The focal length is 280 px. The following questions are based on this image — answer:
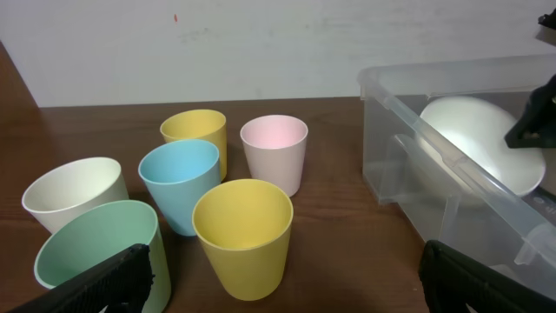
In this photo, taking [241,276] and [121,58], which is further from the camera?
[121,58]

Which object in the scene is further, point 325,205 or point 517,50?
point 517,50

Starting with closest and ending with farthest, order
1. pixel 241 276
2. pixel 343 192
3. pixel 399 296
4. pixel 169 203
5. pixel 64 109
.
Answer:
1. pixel 241 276
2. pixel 399 296
3. pixel 169 203
4. pixel 343 192
5. pixel 64 109

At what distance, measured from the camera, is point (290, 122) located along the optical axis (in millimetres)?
342

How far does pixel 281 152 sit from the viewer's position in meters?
0.30

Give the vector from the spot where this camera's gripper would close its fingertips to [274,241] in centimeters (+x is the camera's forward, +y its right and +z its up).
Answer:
(9.9, -0.3, -2.4)

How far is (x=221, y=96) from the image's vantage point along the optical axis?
59.0cm

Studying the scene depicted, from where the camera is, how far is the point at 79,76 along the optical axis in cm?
56.4

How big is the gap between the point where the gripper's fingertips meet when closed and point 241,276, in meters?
0.13

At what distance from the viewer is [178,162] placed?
1.044 ft

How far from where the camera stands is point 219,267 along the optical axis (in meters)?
0.21

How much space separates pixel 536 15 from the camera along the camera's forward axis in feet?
1.64

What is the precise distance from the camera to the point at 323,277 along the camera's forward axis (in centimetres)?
25.7

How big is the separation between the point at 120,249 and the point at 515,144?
37.5 centimetres

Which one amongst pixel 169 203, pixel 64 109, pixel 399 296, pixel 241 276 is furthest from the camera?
pixel 64 109

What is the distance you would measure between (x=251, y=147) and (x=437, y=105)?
0.681 ft

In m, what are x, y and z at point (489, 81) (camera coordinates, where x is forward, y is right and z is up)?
(0.339, 0.255, 0.092)

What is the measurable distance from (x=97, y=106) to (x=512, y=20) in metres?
0.82

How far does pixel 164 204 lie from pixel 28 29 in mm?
512

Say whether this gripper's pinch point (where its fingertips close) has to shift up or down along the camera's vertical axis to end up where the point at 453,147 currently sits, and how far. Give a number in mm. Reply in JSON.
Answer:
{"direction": "up", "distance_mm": 41}

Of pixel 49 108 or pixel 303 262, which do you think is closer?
pixel 303 262

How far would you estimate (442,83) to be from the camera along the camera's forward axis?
334 mm

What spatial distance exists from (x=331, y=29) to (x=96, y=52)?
1.476 feet

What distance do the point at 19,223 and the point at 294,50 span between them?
1.583 feet

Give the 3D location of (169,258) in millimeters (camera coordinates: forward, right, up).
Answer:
(279, -109, -101)

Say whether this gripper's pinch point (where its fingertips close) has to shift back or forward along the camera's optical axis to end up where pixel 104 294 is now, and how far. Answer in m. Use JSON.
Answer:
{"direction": "back", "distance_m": 0.020}

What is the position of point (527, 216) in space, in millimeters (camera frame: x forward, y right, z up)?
(139, 124, -29)
